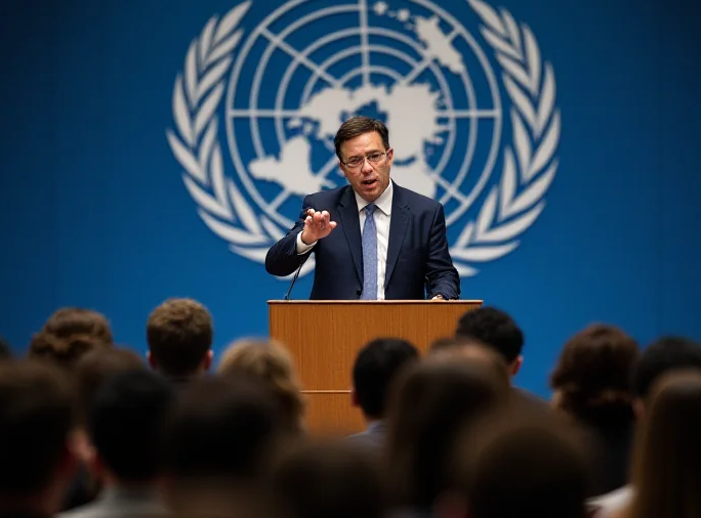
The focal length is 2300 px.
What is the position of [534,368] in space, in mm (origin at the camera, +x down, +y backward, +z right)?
(724, -15254, 1219)

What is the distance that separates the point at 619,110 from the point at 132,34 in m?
3.26

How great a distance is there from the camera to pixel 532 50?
49.6 ft

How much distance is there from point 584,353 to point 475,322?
141 cm

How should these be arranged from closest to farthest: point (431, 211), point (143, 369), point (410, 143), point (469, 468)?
point (469, 468)
point (143, 369)
point (431, 211)
point (410, 143)

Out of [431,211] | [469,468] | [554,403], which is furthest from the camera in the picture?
[431,211]

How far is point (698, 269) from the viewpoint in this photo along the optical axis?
15382mm

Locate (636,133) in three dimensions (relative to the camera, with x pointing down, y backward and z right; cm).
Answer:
(-83, -1531, 190)

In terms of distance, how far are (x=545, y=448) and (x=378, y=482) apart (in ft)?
0.77

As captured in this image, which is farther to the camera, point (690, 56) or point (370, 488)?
point (690, 56)

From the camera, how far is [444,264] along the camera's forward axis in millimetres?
11047

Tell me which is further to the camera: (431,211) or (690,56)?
(690,56)

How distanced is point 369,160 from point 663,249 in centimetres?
482

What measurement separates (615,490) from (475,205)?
9065mm

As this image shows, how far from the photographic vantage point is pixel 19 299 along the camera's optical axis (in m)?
15.4

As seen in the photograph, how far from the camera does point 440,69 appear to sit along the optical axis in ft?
49.4

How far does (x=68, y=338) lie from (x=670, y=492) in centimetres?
352

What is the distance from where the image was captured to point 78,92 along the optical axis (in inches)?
605

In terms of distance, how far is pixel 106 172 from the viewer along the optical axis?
50.3 ft

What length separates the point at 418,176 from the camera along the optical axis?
14987 mm

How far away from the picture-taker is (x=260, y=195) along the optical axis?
1506cm

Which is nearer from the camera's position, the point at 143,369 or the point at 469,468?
the point at 469,468

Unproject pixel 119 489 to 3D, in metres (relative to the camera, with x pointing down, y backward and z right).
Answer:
(0.46, -4.56, -0.46)
